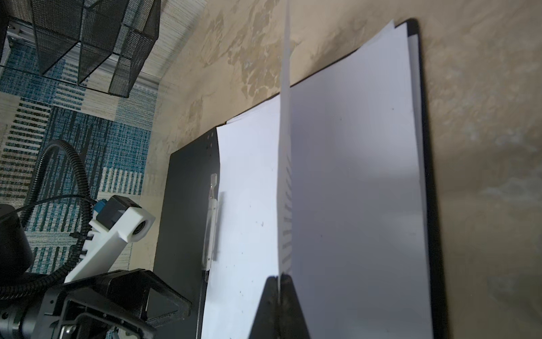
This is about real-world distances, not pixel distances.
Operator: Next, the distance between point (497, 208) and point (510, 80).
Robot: 5.4 cm
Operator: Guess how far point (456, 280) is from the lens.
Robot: 10.3 cm
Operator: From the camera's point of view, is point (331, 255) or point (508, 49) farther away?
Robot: Point (331, 255)
